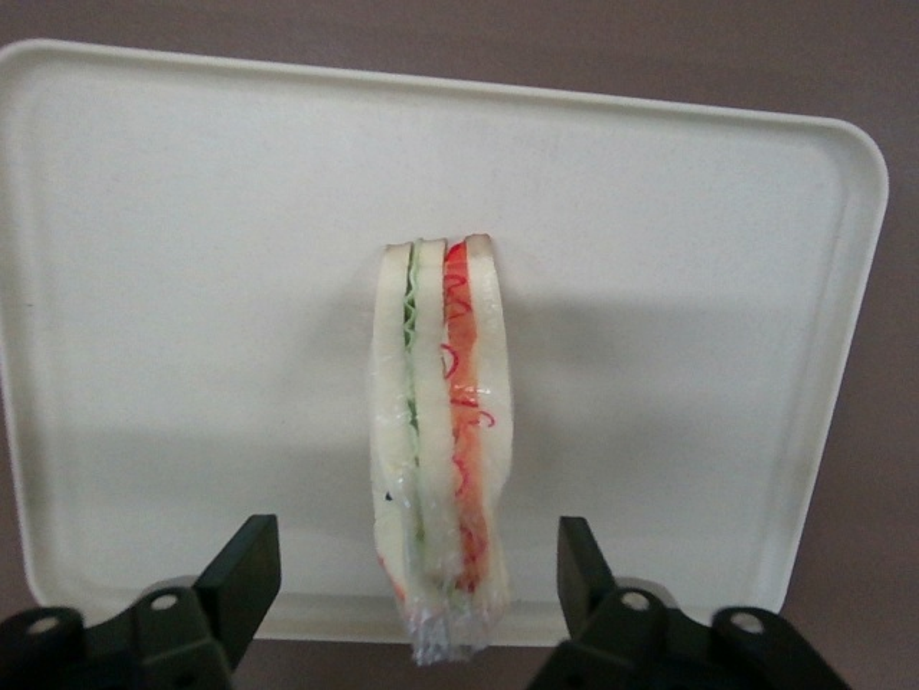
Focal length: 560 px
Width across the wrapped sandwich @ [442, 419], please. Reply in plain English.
Approximately 5.0 centimeters.
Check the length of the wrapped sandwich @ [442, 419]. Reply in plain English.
That's around 16.1 centimeters.
